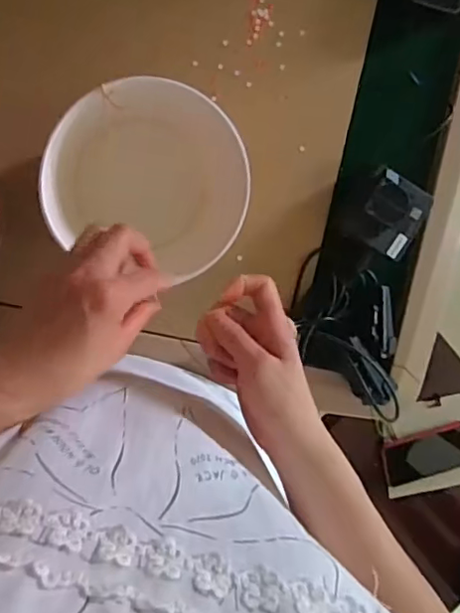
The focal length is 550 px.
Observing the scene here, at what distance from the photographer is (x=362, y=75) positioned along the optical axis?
570 mm

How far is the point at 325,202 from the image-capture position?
590 mm

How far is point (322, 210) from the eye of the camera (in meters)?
0.591

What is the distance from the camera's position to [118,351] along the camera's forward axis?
366 mm

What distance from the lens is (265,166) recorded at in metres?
0.573

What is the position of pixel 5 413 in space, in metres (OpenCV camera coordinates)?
(-0.136, 0.063, 0.338)

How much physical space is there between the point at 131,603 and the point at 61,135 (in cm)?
31.1

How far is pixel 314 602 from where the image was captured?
0.281m

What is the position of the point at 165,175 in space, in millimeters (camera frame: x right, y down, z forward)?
(-61, -124, 505)

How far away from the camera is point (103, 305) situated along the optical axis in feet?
1.106

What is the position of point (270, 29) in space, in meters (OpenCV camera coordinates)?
(0.043, -0.286, 0.540)

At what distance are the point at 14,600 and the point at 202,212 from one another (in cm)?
36.5

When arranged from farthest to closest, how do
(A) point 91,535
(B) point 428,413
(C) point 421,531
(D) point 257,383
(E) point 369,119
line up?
(C) point 421,531, (B) point 428,413, (E) point 369,119, (D) point 257,383, (A) point 91,535

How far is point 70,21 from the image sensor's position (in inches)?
20.16

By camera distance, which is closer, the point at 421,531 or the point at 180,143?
the point at 180,143

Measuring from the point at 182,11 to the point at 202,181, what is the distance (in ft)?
0.604

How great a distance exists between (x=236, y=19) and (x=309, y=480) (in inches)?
16.95

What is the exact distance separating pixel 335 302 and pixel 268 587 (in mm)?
360

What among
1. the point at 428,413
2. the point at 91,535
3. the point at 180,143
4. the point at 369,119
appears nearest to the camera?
the point at 91,535

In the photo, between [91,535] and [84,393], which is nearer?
[91,535]

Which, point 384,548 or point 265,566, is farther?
point 384,548

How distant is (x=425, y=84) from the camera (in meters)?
0.565

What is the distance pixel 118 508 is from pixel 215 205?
310 millimetres
